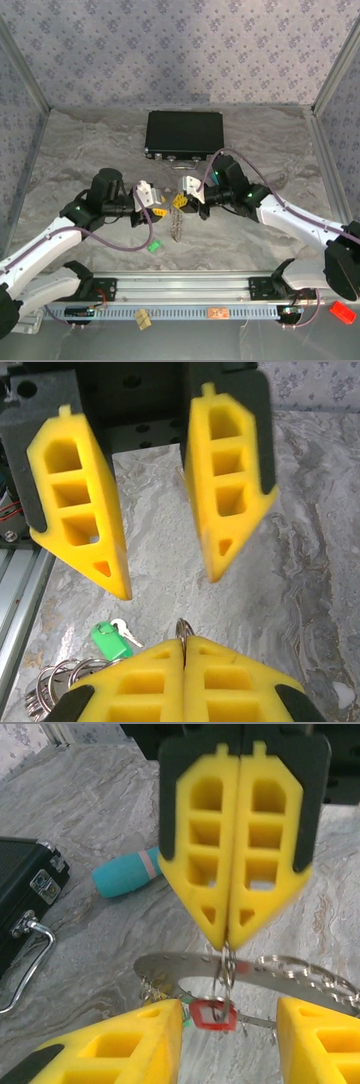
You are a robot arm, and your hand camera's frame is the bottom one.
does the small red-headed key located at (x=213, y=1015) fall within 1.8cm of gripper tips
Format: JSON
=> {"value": false}
